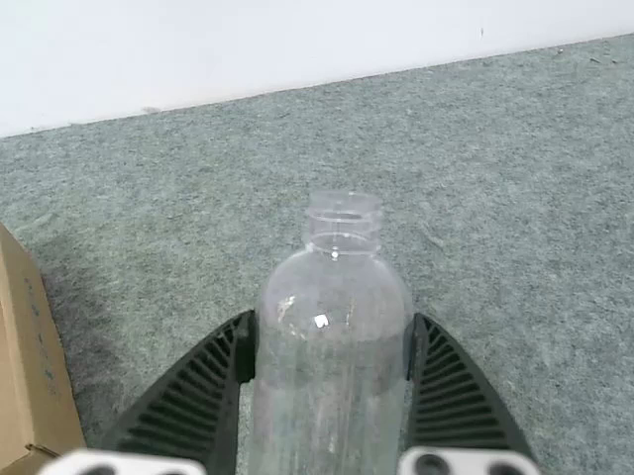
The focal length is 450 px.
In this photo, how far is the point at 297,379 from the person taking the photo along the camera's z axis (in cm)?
12.6

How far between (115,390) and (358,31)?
313 mm

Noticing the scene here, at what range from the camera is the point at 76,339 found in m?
0.26

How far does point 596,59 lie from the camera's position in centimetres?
37.4

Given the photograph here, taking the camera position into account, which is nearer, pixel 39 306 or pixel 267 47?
pixel 39 306

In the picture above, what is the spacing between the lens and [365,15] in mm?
360

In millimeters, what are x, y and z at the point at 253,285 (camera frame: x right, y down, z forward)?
(-35, 29, 262)

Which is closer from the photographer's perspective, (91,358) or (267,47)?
(91,358)

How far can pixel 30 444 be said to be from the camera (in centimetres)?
15.5

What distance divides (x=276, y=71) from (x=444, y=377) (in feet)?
1.08

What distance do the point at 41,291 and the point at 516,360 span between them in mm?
254

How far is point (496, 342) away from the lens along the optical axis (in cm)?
23.1

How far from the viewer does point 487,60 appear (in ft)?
1.26

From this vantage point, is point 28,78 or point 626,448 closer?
point 626,448

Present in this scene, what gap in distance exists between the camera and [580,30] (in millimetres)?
396

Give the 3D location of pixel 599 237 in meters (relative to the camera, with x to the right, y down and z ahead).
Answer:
(0.166, 0.001, 0.261)

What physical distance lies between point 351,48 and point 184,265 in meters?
0.23

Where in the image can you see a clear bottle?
(331, 317)
